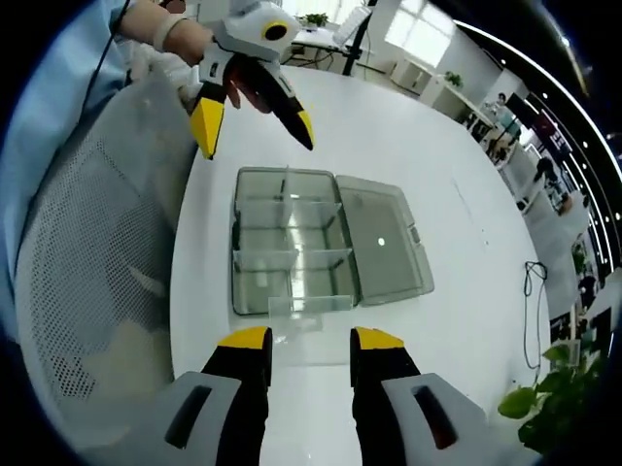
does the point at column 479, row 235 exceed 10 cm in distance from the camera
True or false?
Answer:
true
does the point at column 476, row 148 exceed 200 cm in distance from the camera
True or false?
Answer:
false
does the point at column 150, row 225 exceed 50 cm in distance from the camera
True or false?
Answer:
false
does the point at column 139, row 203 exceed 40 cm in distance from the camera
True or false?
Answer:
false
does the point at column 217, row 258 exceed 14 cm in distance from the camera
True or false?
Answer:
true
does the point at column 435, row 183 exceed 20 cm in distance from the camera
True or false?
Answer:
true
